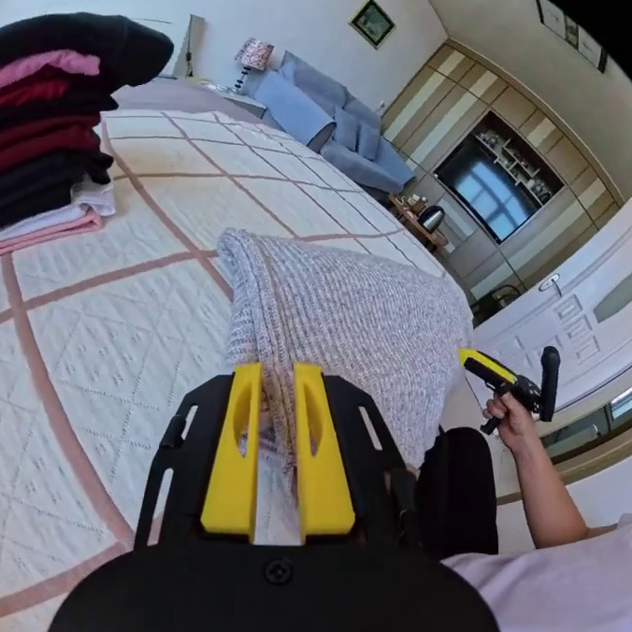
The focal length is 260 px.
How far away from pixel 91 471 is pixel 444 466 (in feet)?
1.91

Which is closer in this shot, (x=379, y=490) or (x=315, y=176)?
(x=379, y=490)

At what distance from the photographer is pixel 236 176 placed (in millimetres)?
486

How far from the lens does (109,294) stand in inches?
7.47

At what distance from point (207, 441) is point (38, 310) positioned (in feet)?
0.70

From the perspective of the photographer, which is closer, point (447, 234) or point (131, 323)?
point (131, 323)

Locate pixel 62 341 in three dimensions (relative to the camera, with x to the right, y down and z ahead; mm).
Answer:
(-195, 9, 140)

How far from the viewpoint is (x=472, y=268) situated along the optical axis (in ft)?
11.35

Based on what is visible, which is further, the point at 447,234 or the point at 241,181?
the point at 447,234

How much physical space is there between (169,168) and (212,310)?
1.091ft

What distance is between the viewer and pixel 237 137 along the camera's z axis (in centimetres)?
68.5

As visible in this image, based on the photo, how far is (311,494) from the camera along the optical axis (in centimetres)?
6.2

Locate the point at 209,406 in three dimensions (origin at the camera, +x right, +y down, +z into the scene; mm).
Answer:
(-39, 33, 87)

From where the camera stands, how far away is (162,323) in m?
0.20

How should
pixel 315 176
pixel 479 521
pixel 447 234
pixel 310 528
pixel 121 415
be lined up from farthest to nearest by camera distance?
pixel 447 234
pixel 315 176
pixel 479 521
pixel 121 415
pixel 310 528

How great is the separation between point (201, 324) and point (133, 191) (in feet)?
0.83

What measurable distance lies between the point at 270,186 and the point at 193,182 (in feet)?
0.61

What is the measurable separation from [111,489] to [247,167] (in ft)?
2.07

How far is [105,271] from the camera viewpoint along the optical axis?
7.92 inches

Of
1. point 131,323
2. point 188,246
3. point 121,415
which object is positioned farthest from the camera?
point 188,246

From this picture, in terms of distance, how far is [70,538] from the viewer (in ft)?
0.23

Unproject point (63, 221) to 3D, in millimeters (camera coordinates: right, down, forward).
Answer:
(-257, -121, 189)

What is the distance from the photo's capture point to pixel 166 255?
25.6cm
